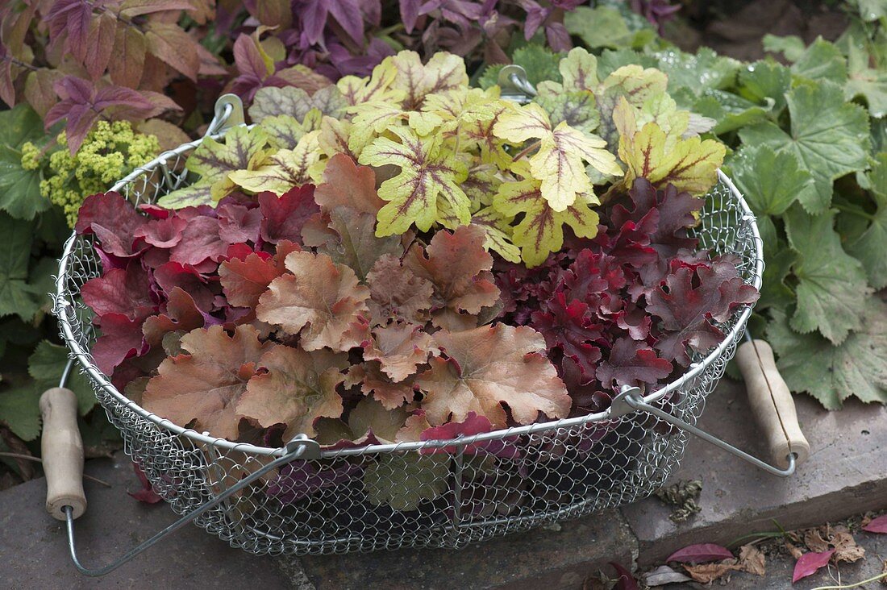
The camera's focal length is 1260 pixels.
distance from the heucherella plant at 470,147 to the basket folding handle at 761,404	304 mm
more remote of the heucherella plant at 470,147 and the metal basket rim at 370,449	The heucherella plant
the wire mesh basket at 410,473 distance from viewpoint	832 mm
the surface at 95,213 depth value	908 mm
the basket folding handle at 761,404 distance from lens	981 mm
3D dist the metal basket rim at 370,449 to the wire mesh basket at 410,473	66 mm
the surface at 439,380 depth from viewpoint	837 mm
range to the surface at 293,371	829 mm
